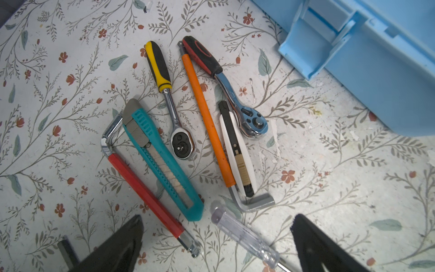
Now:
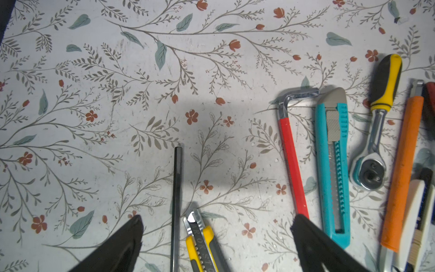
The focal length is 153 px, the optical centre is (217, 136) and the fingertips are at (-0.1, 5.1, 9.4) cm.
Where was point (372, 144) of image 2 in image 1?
[173, 120]
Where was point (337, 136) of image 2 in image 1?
[145, 138]
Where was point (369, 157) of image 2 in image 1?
[173, 133]
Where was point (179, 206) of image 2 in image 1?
out of view
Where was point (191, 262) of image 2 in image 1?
out of view
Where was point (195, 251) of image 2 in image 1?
out of view
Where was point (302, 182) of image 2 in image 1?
[152, 190]
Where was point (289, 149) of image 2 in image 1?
[125, 176]
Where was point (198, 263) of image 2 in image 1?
out of view
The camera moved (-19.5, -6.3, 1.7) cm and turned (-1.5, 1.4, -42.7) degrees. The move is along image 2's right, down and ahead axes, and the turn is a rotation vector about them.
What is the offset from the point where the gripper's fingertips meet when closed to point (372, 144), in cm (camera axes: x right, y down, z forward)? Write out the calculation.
In image 1: (173, 120)
Lens distortion: small
With the camera's turn undone = (173, 120) rotated by (1.5, -1.4, 42.7) degrees = (193, 89)
Shift in x = 193 − 372 = -179 px
Pixels from centre = 193 − 217 = -24 px
Depth = (focal length × move right − pixels from centre × move ahead) / shift = (153 × (-19.5) − (-24) × 1.7) / (-179) = (-2983.5 − (-40.8)) / (-179) = -2942.7 / (-179) = 16.4 cm
Right of the camera = (x − centre x) × depth / focal length = (372 − 217) × 16.4 / 153 = 16.6 cm
Down from the camera = (y − centre y) × depth / focal length = (144 − 136) × 16.4 / 153 = 0.9 cm
Offset = (right, down, depth) − fingertips = (16.6, 0.9, 16.4) − (-0.1, 5.1, 9.4) = (16.7, -4.2, 7.0) cm
Is that point where the fingertips would close? no
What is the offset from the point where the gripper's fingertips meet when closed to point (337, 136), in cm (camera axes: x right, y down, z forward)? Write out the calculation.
In image 1: (145, 138)
Lens distortion: small
With the camera's turn undone = (145, 138) rotated by (1.5, -1.4, 42.7) degrees = (160, 83)
Shift in x = 160 − 337 = -177 px
Pixels from centre = 160 − 217 = -57 px
Depth = (focal length × move right − pixels from centre × move ahead) / shift = (153 × (-19.5) − (-57) × 1.7) / (-177) = (-2983.5 − (-96.9)) / (-177) = -2886.6 / (-177) = 16.3 cm
Right of the camera = (x − centre x) × depth / focal length = (337 − 217) × 16.3 / 153 = 12.8 cm
Down from the camera = (y − centre y) × depth / focal length = (136 − 136) × 16.3 / 153 = 0.0 cm
Offset = (right, down, depth) − fingertips = (12.8, 0.0, 16.3) − (-0.1, 5.1, 9.4) = (12.9, -5.1, 6.9) cm
Is that point where the fingertips would close? no
